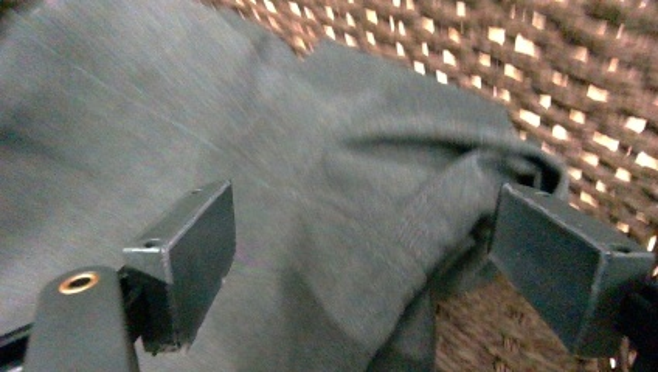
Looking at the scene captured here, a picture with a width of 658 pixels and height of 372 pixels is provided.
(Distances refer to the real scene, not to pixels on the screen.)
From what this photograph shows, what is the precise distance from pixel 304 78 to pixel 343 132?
4.2 cm

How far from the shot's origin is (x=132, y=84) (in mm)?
140

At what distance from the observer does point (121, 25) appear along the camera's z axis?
0.143 m

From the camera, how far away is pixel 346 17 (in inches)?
6.17

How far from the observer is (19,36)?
12.7cm

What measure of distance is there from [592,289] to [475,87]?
0.103 metres

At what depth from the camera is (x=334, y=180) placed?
0.402ft

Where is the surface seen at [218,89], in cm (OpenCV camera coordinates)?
(-4.9, -4.3, 15.0)

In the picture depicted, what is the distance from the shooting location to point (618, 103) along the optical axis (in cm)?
11.4

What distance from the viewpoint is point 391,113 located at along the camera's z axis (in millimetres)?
141

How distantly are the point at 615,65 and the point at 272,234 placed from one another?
12.7 centimetres

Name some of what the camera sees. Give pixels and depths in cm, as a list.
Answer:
- garment (326, 179): 12.5 cm

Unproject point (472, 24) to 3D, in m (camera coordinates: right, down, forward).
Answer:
(0.053, -0.060, 0.124)

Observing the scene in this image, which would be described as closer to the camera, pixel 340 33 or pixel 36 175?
pixel 36 175

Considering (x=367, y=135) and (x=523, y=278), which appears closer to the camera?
(x=523, y=278)

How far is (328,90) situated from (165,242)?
0.385ft

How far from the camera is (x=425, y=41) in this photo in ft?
0.463

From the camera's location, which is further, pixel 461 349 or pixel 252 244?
pixel 461 349
